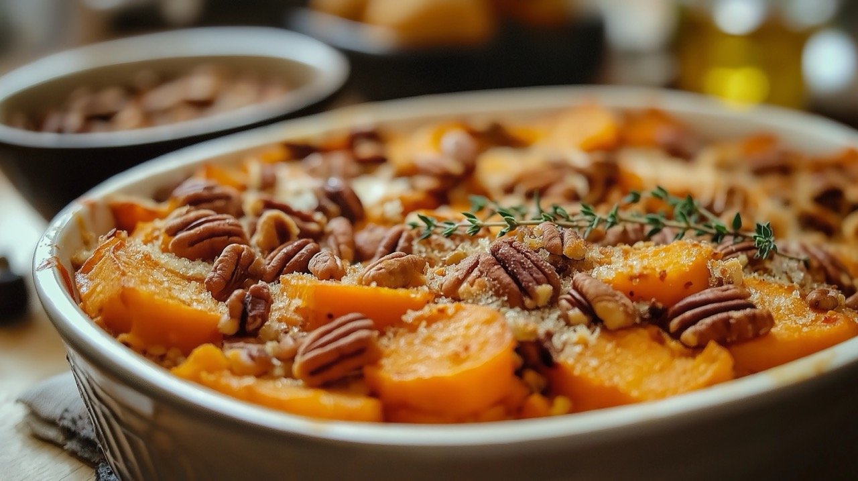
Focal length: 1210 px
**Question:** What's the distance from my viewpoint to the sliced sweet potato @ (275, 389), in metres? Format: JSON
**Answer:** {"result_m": 0.288}

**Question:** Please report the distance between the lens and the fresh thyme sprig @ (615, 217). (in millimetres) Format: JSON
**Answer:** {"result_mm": 358}

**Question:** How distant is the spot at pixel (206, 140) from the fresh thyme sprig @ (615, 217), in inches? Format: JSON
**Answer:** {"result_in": 7.2}

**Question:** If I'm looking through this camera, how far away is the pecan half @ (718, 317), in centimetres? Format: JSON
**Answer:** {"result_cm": 30.1}

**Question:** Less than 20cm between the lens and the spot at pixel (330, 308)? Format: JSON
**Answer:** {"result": false}

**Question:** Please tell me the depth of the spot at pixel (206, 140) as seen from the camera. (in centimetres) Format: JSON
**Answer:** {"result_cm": 47.0}

